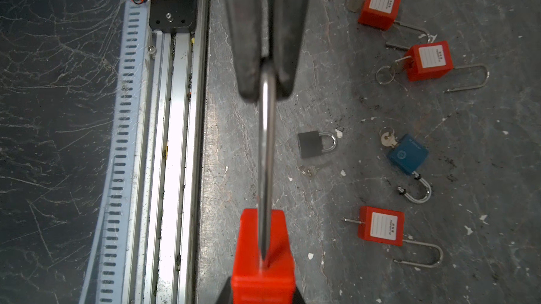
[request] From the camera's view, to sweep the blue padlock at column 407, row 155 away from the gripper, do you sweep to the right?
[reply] yes
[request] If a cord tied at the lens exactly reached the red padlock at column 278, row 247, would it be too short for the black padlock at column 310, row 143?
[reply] yes
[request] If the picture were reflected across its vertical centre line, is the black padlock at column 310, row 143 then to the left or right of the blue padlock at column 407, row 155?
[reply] right
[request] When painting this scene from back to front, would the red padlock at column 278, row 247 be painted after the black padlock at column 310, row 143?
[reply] yes
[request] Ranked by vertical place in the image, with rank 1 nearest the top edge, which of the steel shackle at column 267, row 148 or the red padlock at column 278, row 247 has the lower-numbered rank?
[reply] the steel shackle
